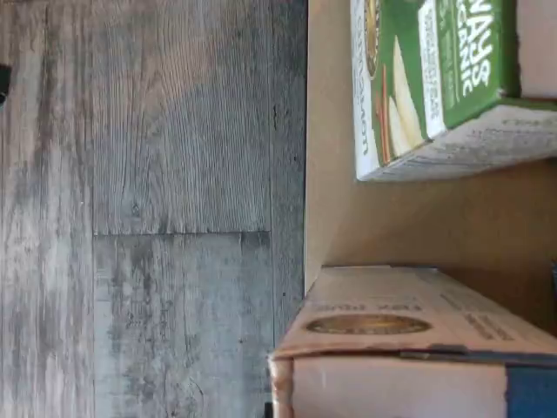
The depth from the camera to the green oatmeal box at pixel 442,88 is 13.6 centimeters.
